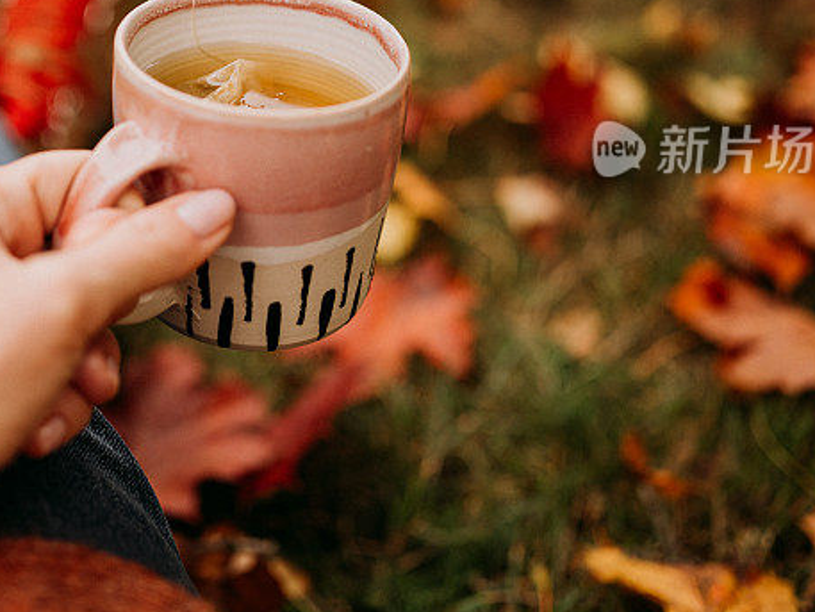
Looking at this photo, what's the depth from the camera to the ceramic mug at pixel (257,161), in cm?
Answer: 35.4 cm
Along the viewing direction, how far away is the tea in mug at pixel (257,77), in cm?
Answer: 39.5 cm
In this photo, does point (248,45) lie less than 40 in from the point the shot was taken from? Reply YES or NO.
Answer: YES
